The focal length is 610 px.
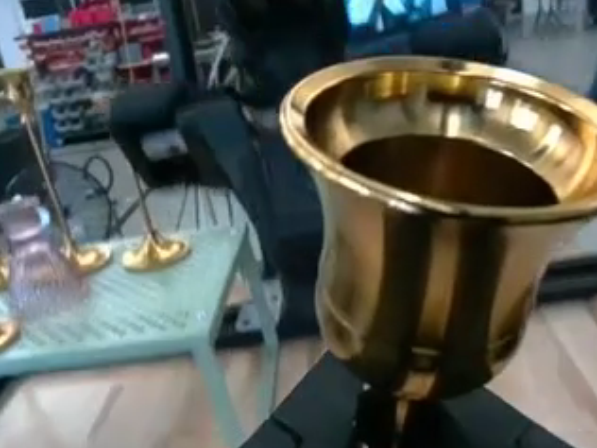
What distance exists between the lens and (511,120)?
83mm

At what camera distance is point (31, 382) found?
725 millimetres

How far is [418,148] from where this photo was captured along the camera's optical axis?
3.40 inches

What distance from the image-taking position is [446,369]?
7.0 centimetres

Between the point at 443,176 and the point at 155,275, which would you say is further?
the point at 155,275

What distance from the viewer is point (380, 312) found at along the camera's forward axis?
69mm

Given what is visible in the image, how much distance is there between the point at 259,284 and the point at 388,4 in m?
0.798

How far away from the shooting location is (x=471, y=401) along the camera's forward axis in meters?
0.078

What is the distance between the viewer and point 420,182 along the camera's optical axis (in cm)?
8.7

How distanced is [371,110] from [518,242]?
0.103ft

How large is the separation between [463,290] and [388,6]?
1278mm

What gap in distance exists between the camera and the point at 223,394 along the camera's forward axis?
470mm

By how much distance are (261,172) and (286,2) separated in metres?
0.075

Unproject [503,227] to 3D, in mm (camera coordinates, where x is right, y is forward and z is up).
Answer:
(20, 60, 0)

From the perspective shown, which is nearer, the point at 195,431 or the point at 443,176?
the point at 443,176

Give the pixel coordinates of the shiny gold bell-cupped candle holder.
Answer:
[456, 218]

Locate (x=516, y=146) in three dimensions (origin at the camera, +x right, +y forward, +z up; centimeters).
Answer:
(3.0, 8.3, 1.0)

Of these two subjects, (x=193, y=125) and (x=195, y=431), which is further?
(x=195, y=431)
